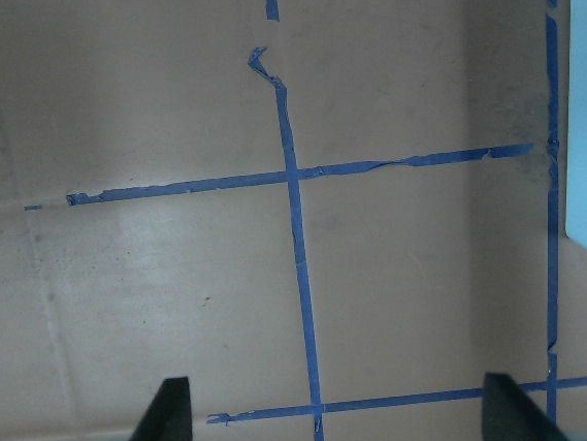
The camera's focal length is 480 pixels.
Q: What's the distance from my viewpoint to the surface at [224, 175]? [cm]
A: 43.9 cm
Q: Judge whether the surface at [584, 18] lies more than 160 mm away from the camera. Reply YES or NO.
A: YES
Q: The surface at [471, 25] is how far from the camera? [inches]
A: 15.9 in
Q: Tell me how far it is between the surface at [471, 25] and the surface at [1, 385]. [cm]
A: 57.1 cm
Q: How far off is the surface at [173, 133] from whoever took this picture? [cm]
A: 43.1 cm
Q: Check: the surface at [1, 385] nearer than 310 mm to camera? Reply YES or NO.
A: NO
